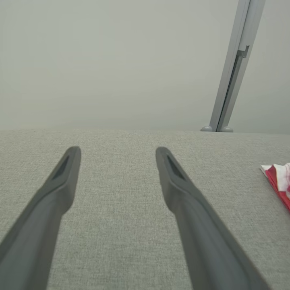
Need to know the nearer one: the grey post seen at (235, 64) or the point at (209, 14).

the point at (209, 14)

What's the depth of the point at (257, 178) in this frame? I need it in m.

0.278 meters

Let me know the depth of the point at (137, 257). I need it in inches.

7.0 inches

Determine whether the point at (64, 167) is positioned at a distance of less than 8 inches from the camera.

yes

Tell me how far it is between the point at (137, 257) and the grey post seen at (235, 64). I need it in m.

0.636 meters

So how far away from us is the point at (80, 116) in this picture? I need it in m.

0.693 meters

